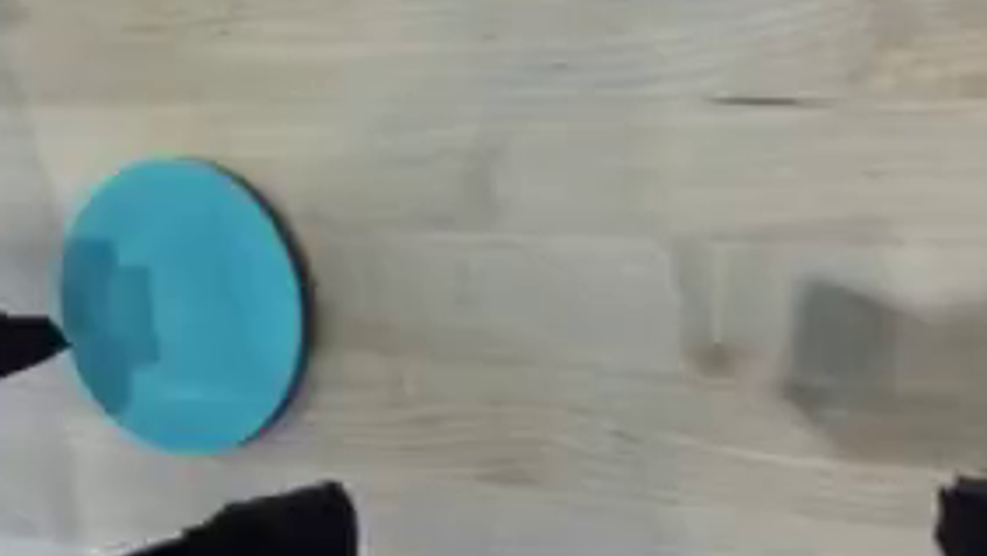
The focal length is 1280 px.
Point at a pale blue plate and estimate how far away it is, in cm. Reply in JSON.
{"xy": [183, 278], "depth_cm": 49.8}
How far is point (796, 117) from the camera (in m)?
0.408
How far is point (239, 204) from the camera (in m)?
0.479
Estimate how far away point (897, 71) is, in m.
0.395
